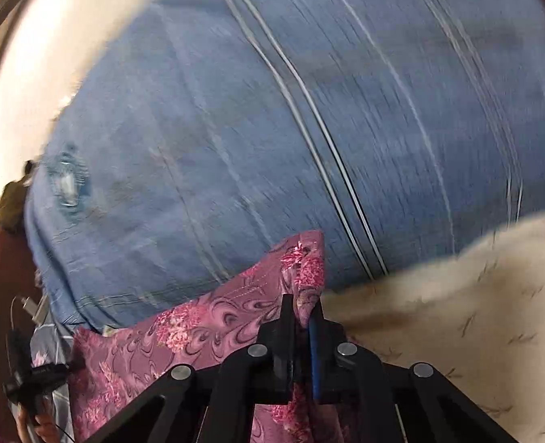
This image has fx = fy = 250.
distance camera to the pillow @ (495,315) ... 10.6 centimeters
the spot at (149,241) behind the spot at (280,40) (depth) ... 11.0 centimeters
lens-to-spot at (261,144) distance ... 17.5 centimeters
